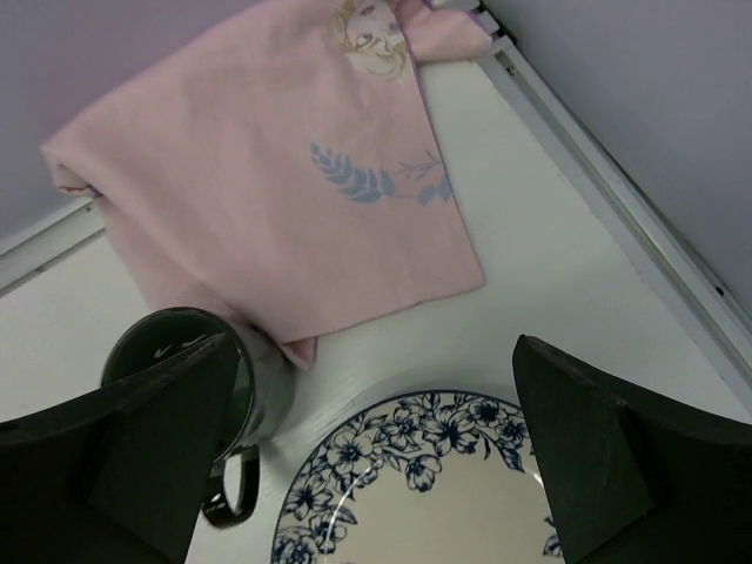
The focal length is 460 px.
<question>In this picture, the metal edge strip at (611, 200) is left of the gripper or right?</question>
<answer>right</answer>
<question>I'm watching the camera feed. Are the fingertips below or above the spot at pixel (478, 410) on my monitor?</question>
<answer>above</answer>
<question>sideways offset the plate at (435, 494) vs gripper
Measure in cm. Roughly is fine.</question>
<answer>4cm to the right</answer>
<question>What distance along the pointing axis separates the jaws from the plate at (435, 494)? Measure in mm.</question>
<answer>approximately 9mm</answer>
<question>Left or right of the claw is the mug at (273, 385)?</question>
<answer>left</answer>
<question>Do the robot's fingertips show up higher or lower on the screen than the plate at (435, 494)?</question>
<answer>higher</answer>
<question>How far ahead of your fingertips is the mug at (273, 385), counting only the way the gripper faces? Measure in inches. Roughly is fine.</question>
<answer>approximately 2in</answer>
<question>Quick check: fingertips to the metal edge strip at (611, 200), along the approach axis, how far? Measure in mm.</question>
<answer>approximately 187mm</answer>
